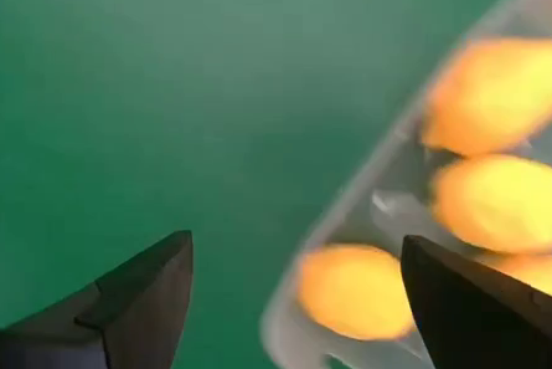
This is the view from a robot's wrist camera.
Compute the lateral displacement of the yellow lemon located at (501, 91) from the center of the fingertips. 8.9 cm right
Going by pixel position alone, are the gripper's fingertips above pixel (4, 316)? yep
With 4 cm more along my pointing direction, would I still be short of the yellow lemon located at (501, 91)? yep
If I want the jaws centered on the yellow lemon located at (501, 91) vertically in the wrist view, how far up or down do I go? 3.1 cm up
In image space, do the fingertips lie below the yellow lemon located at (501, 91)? yep
